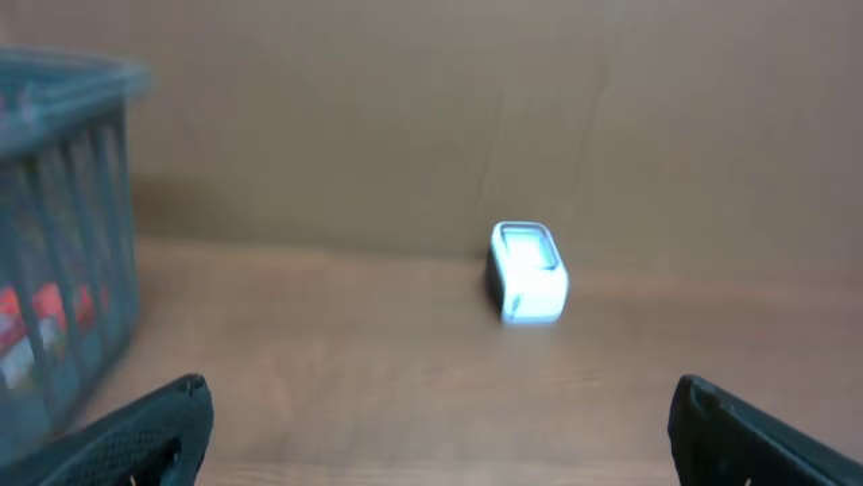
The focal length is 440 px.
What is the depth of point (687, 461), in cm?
8.3
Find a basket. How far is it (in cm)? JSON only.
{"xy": [61, 218], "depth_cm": 31.7}
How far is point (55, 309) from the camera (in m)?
0.33
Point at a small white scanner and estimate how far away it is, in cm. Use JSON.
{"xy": [526, 272], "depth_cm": 58.9}
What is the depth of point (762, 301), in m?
0.74
